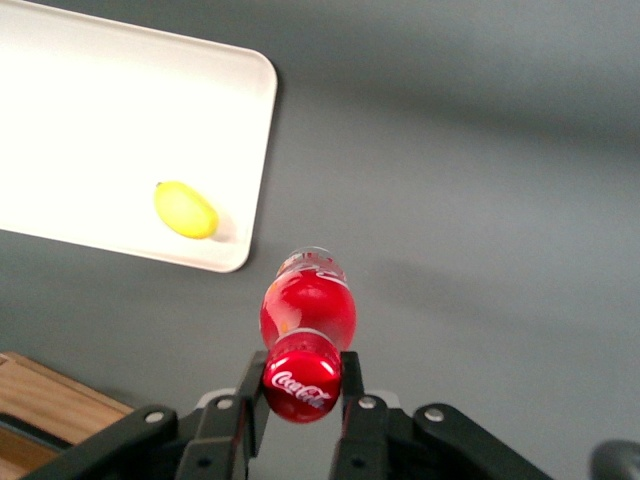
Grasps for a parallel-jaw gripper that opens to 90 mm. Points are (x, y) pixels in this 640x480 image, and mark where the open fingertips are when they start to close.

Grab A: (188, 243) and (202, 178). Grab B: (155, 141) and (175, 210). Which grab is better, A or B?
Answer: A

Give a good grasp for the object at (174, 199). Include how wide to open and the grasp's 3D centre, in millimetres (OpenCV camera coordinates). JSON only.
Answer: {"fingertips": [[169, 233], [216, 192]], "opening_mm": 79, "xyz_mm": [-160, -33, 468]}

